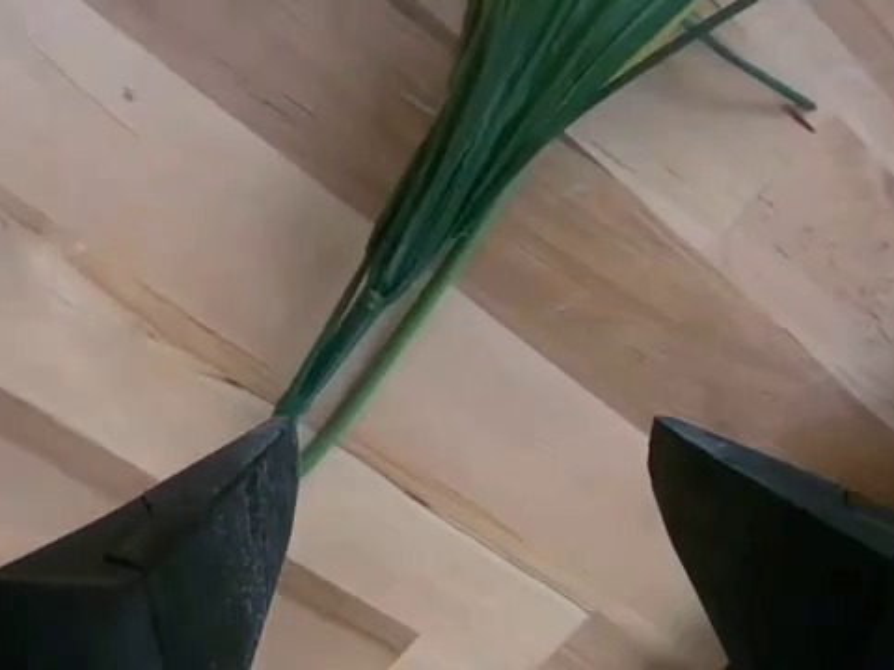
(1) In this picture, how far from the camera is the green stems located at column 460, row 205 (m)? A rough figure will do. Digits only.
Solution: 0.15
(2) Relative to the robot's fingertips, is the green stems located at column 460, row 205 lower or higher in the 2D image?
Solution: higher
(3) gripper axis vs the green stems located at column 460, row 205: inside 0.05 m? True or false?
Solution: true
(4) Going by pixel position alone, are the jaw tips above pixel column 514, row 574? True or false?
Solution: true
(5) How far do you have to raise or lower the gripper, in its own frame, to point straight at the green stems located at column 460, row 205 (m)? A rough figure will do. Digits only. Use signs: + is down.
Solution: -0.03
